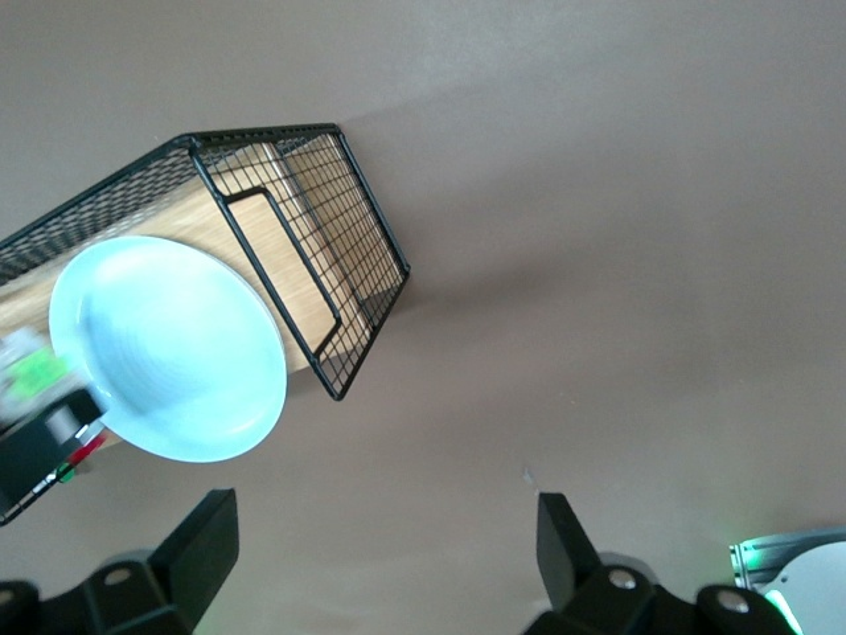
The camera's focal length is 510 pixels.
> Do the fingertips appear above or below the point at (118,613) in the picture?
The fingertips appear above the point at (118,613) in the picture.
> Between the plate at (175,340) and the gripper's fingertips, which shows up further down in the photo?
In the photo, the gripper's fingertips appear further down.
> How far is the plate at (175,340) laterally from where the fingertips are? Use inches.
Roughly 7.1 inches left.
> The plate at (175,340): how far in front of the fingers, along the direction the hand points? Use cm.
Something like 23.4 centimeters.
